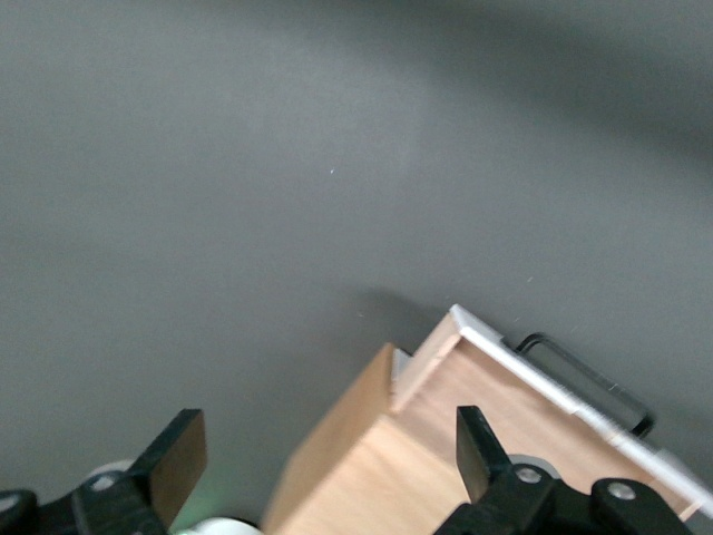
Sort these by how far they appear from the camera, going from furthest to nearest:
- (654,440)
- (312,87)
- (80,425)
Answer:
(80,425) → (654,440) → (312,87)

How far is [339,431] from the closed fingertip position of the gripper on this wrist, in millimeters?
391

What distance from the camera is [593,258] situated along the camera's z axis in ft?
1.882

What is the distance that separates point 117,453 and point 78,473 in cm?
9.0

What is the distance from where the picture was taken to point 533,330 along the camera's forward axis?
60.3cm

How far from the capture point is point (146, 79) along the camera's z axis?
0.586 metres

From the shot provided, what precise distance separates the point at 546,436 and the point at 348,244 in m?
0.344

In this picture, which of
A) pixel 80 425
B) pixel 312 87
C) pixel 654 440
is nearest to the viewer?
pixel 312 87

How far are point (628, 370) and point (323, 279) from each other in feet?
1.470

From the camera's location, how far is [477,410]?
0.145 meters

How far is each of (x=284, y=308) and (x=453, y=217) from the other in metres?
0.274

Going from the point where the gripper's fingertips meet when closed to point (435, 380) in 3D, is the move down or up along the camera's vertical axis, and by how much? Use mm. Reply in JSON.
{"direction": "down", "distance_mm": 63}

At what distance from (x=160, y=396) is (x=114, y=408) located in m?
0.089

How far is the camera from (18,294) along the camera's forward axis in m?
0.677

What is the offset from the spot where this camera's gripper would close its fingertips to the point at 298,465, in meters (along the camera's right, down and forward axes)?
(-0.078, 0.214, 0.452)

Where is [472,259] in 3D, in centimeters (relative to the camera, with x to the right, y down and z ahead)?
(15.5, -1.8, 59.1)

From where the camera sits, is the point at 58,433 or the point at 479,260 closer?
the point at 479,260

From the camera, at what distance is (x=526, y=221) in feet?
1.881

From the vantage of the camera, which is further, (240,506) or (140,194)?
(240,506)

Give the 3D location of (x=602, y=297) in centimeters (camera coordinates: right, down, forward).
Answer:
(32.9, 3.4, 58.3)

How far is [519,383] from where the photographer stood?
49.0 cm

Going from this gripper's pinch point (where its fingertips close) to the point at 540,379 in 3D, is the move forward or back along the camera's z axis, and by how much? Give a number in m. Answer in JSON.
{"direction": "forward", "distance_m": 0.256}

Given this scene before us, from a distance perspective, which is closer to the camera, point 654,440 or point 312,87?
point 312,87

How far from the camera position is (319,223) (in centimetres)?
60.3

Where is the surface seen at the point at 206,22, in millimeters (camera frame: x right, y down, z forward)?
(-202, -328, 563)

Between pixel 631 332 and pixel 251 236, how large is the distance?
1.791ft

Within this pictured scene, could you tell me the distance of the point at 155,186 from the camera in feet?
2.023
